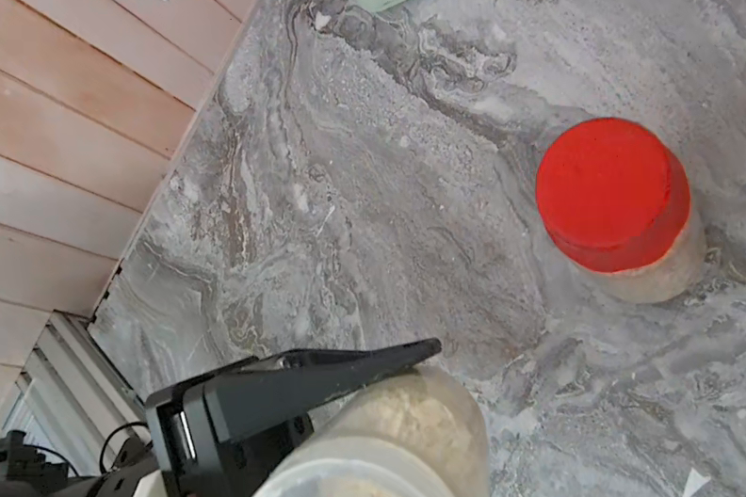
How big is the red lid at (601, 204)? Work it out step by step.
Real size: about 6.6 cm
Opposite edges: (559, 247), (662, 144)
Size in pixels = sqrt((662 - 559)^2 + (247 - 144)^2) = 146 px
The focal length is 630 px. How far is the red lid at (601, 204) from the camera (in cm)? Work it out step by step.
Distance = focal length * real size / size in pixels = 630 * 6.6 / 146 = 28.5 cm
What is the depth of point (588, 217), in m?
0.306
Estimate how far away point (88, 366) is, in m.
0.677
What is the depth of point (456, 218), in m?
0.494
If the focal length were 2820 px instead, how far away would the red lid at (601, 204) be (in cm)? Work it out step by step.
Distance = focal length * real size / size in pixels = 2820 * 6.6 / 146 = 127.5 cm
